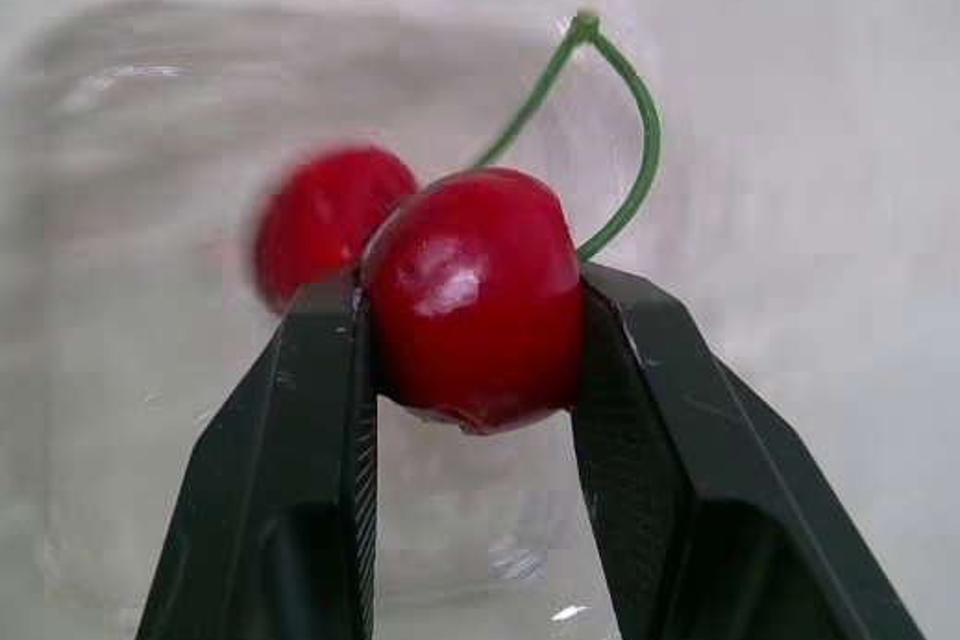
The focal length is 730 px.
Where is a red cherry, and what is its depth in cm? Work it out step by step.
Position in the image: (470, 274)
Opposite edges: (453, 176), (498, 429)
Apparent size = sqrt((498 - 453)^2 + (429 - 176)^2) = 257 px
Physical size ≈ 3.0 cm
Distance from the camera = focal length * physical size / apparent size = 730 * 3.0 / 257 = 8.5 cm
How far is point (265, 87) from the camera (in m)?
0.141
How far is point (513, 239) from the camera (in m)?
0.082
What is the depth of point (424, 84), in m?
0.150
